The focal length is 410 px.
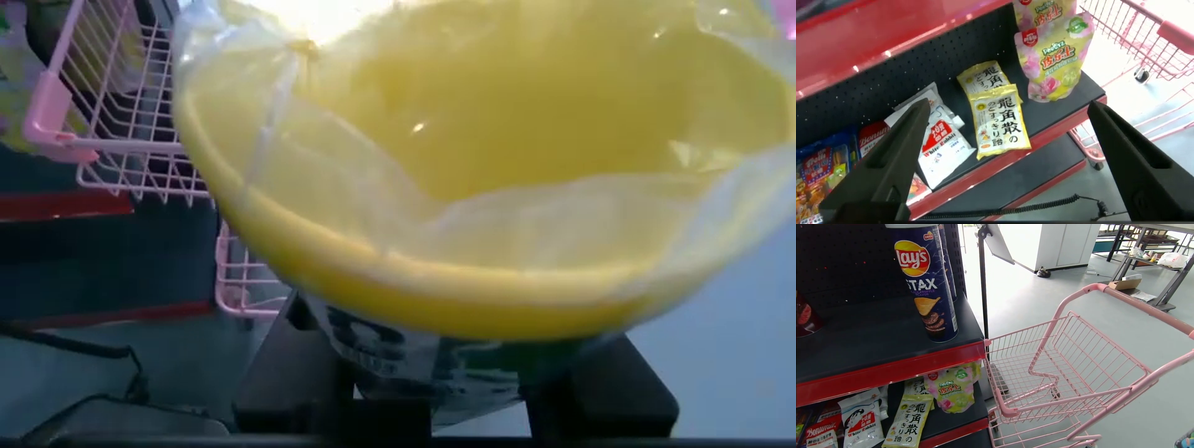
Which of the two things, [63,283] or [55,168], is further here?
[63,283]

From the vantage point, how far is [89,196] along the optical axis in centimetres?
56.3

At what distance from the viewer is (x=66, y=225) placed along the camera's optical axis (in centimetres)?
92.3

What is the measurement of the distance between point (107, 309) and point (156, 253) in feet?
0.492

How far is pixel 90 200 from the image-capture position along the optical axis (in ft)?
1.848

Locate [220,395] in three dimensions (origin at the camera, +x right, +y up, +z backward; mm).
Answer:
(-386, -377, -902)

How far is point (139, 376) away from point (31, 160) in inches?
21.11

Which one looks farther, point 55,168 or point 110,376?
point 110,376

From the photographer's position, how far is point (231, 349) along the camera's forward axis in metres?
0.940

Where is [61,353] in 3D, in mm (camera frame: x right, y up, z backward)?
(-728, -281, -889)

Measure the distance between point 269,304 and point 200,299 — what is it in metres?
0.146

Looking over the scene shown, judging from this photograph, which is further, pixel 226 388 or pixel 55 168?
pixel 226 388

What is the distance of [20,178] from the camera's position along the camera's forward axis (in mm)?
545

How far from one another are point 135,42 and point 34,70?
14.2 cm

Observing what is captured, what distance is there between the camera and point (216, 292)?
887mm

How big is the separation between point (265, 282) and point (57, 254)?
0.450 meters

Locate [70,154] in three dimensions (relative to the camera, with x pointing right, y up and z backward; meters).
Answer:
(-0.282, 0.061, -0.353)

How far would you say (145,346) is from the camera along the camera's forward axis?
0.914 m

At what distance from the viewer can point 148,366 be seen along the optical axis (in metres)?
0.900

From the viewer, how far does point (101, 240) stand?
913mm

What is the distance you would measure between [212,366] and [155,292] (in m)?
0.207
